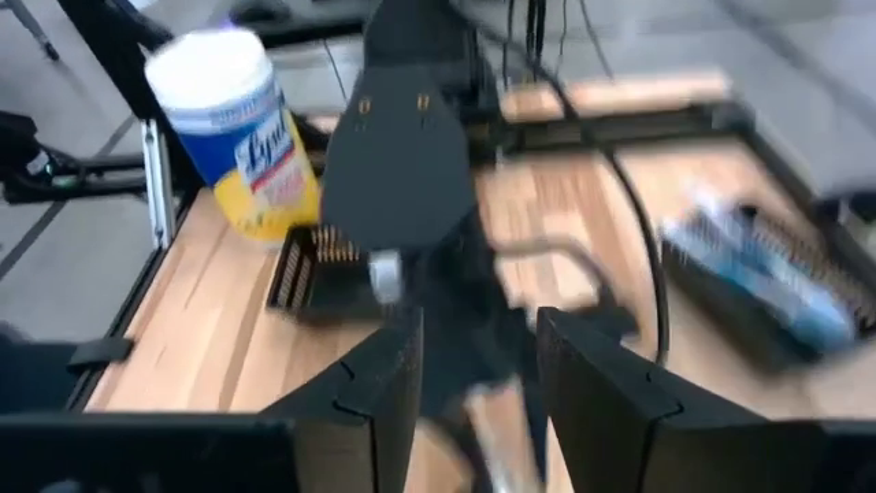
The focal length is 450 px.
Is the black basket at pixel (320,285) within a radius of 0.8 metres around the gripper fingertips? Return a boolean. true
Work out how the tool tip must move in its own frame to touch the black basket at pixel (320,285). left by 0.137 metres, down by 0.149 metres, forward by 0.335 metres
